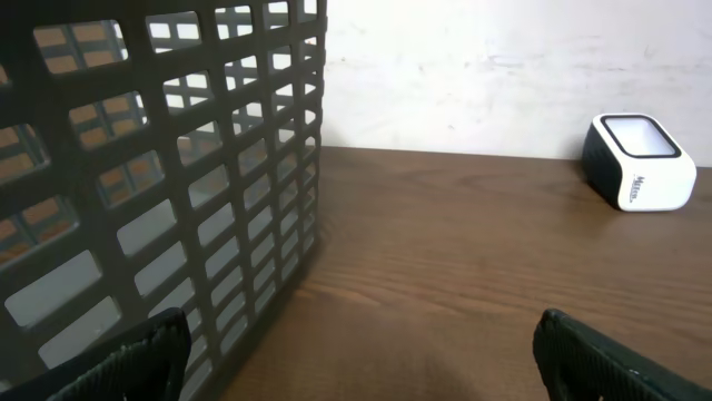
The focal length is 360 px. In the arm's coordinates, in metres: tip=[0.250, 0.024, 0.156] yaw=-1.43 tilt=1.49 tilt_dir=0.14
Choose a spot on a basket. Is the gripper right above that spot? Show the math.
Basket: at (161, 90)
Where the gripper would land: below the image
Error right in the image ≈ -0.073 m
Error up in the image ≈ 0.073 m
Image right, in the arm's axes = (cos(yaw), sin(yaw)) = (cos(-1.43), sin(-1.43)) = (0.140, -0.990)
Image up, in the arm's axes = (-sin(yaw), cos(yaw)) = (0.990, 0.140)
Move = error right × image right + error up × image up = -0.073 × (0.140, -0.990) + 0.073 × (0.990, 0.140) = (0.062, 0.082) m
New position = tip + move = (0.250, 0.024) + (0.062, 0.082) = (0.312, 0.106) m
Length of the move = √(0.062² + 0.082²) = 0.103 m
Lined up (within 0.02 m)? 0.103 ≥ 0.02, so no
